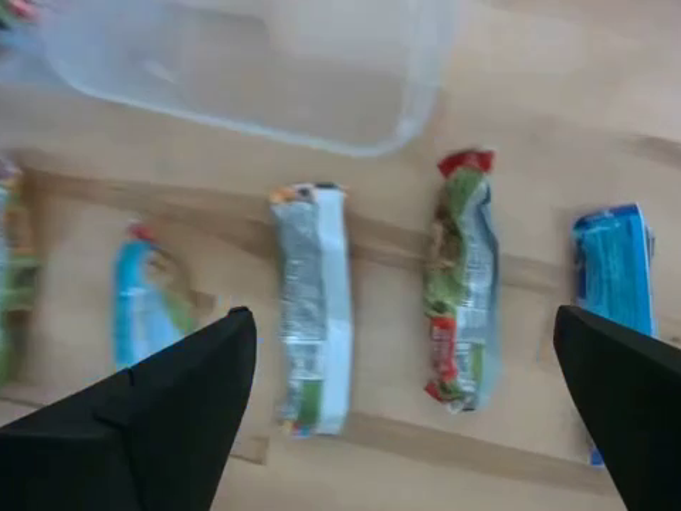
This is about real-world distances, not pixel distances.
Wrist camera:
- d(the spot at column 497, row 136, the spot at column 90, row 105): 214 mm
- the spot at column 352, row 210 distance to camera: 241 mm
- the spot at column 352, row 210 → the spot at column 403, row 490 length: 154 mm
